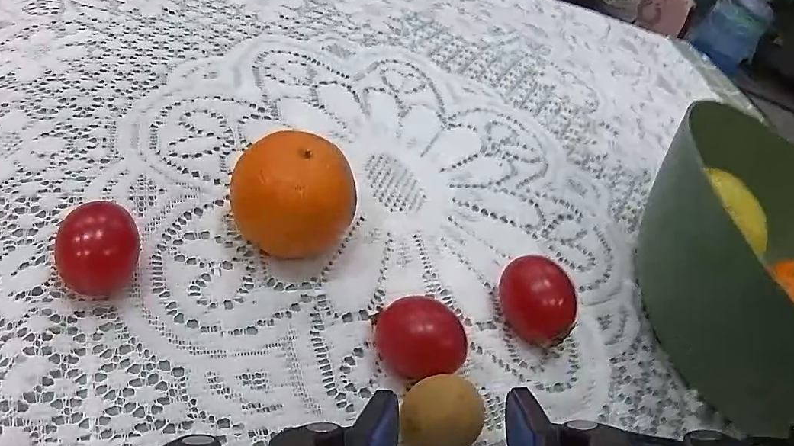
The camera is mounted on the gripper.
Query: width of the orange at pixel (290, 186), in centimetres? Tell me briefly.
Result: In reality, the orange at pixel (290, 186) is 4.5 centimetres wide.
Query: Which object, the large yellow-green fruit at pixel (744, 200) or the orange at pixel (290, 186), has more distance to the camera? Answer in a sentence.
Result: In this photo, of the large yellow-green fruit at pixel (744, 200) and the orange at pixel (290, 186), the more distant one is the large yellow-green fruit.
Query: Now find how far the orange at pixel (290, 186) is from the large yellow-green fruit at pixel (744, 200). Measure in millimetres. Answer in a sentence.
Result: The distance of the large yellow-green fruit at pixel (744, 200) from the orange at pixel (290, 186) is about 216 millimetres.
